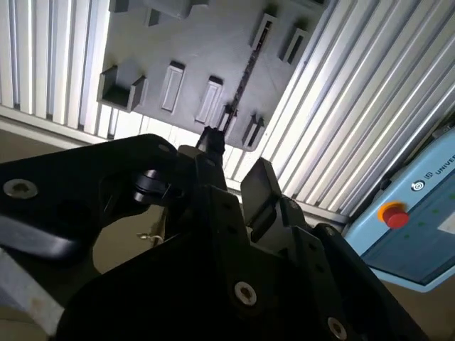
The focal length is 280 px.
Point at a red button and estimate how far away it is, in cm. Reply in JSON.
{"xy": [395, 217], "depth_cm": 36.6}
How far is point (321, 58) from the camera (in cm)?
32.1
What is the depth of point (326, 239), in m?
0.11
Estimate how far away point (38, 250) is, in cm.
6.1
